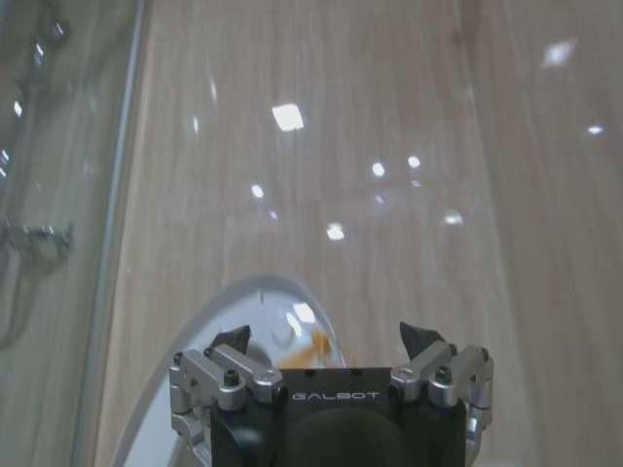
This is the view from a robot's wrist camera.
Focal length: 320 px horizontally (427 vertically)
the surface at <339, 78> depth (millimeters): 943
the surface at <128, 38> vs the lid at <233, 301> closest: lid at <233, 301>
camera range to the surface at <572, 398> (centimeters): 40.9
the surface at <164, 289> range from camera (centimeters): 91.2
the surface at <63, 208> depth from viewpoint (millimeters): 1070
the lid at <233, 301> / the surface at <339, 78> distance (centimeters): 63.5
